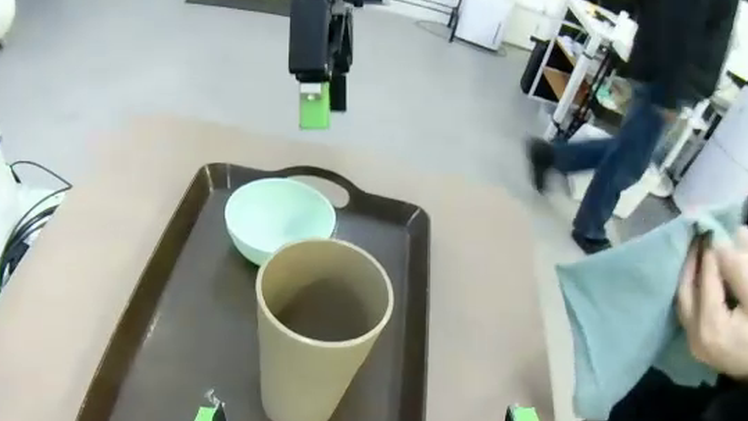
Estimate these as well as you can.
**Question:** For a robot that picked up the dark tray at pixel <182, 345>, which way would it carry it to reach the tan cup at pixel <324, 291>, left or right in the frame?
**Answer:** right

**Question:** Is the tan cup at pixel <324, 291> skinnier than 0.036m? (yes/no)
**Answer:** no

